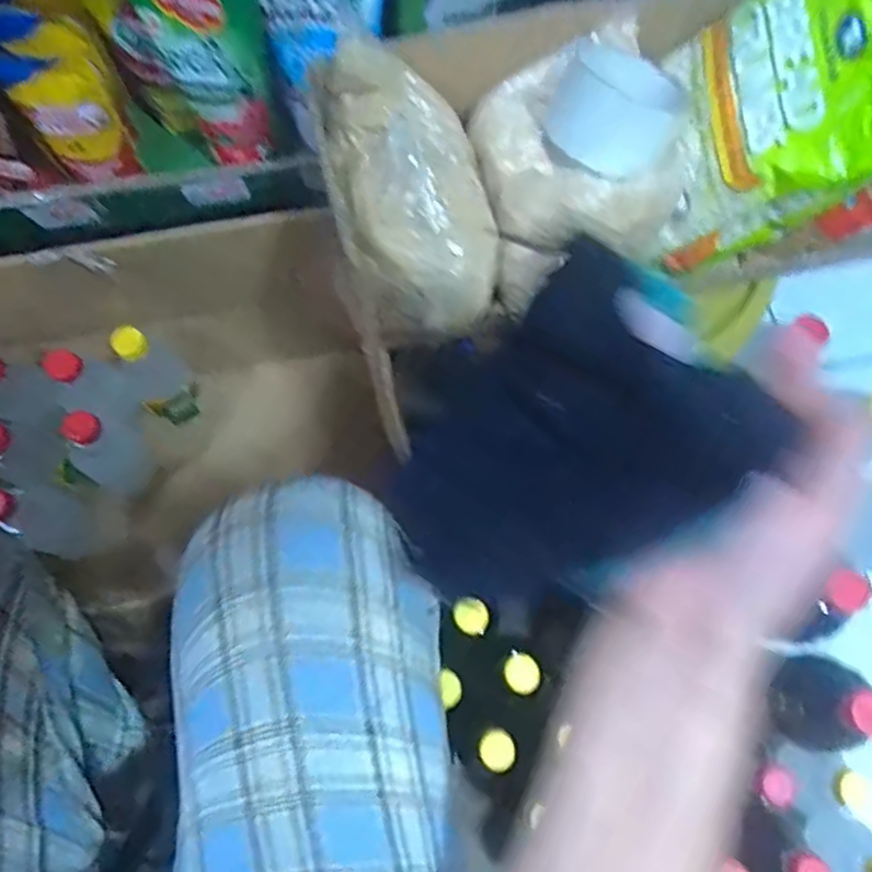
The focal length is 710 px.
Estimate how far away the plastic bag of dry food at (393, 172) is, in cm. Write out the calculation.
Endpoints: (355, 37), (447, 337)
Physical span ≈ 20.6 cm
Span in pixels = sqrt((447 - 355)^2 + (337 - 37)^2) = 314 px
Distance = focal length * physical span / span in pixels = 710 * 20.6 / 314 = 46.6 cm
